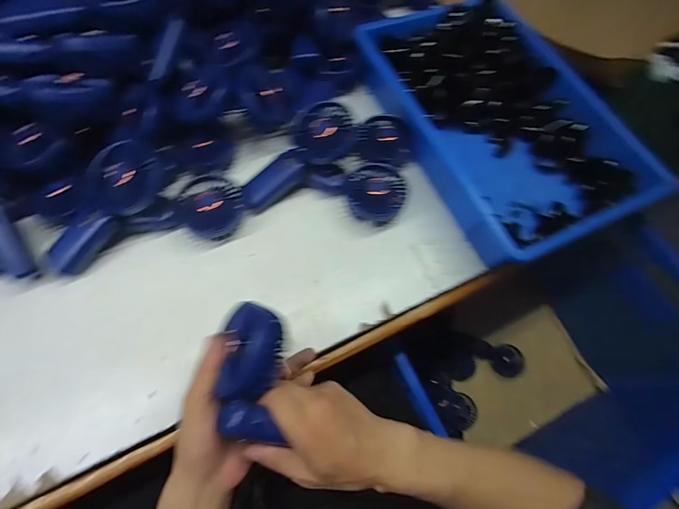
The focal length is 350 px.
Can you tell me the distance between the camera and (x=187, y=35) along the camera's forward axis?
472 millimetres

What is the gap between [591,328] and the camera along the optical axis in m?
1.04

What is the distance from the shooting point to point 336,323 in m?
0.45

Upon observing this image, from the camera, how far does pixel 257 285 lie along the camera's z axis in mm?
455

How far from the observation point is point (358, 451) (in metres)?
0.30

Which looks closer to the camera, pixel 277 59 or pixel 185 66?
pixel 185 66

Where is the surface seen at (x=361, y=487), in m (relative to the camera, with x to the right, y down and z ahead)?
(0.018, 0.204, 0.311)

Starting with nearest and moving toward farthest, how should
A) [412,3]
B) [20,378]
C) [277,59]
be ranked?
[20,378], [277,59], [412,3]

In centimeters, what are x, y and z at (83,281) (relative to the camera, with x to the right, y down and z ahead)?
(-32.6, 3.4, 42.3)

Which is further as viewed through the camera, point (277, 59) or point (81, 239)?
point (277, 59)

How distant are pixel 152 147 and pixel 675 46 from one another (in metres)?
1.09

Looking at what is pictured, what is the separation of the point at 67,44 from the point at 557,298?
4.353 ft

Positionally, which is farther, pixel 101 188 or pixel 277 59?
pixel 277 59

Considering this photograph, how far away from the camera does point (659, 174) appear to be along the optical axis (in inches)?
18.76

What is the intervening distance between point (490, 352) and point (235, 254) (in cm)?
90.4

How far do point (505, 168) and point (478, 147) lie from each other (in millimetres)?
56

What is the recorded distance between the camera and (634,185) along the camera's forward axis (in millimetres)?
493

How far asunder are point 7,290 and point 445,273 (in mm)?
553

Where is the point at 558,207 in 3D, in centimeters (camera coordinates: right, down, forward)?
(33.3, -7.3, 55.1)

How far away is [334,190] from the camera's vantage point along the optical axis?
1.616 ft

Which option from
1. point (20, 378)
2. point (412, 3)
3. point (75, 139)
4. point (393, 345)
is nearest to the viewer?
point (20, 378)

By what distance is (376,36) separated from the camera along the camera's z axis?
1.805ft

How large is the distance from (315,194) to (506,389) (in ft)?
3.06
